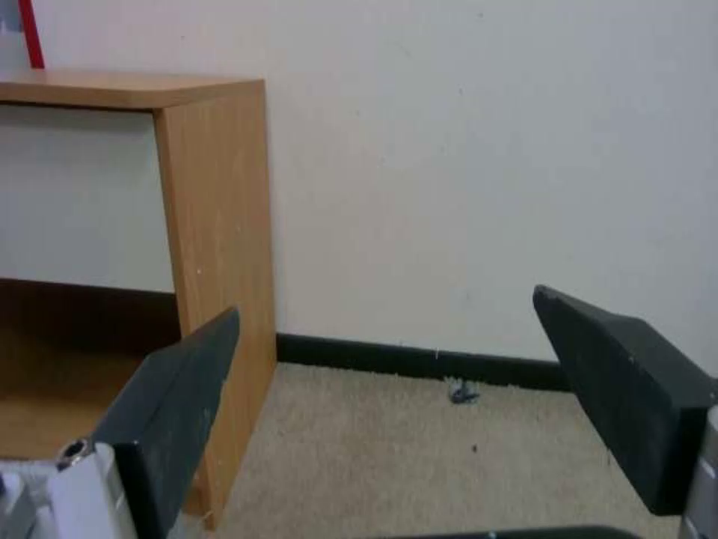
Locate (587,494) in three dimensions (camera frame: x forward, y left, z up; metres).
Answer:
(0.601, -0.380, -0.281)

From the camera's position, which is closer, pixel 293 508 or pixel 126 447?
pixel 126 447

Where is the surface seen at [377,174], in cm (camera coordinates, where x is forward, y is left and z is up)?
(69.2, -3.3, 13.7)

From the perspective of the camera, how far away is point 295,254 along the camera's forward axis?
2.485 feet

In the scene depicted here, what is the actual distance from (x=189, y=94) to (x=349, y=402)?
0.502m

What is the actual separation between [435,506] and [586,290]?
453 millimetres

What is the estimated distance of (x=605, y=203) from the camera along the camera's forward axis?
677 millimetres

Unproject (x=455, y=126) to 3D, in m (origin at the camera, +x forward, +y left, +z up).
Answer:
(0.655, -0.171, 0.193)

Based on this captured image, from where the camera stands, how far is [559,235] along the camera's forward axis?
703mm

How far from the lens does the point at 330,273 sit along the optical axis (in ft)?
2.513

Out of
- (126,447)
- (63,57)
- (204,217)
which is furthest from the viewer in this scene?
(63,57)

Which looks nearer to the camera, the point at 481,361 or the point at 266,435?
the point at 266,435

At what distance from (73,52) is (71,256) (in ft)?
1.375

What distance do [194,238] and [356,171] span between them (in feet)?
1.122

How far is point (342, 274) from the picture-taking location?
0.765 meters

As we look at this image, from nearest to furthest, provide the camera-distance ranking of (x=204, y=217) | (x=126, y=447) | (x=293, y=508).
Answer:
1. (x=126, y=447)
2. (x=204, y=217)
3. (x=293, y=508)

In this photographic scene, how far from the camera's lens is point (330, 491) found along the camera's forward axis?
0.579m

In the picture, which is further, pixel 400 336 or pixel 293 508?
pixel 400 336

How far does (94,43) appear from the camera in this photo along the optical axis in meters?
0.656

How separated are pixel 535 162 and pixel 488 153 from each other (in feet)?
0.290

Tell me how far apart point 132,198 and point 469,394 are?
663mm

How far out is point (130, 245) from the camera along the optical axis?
1.357ft

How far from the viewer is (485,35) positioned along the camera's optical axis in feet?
1.983
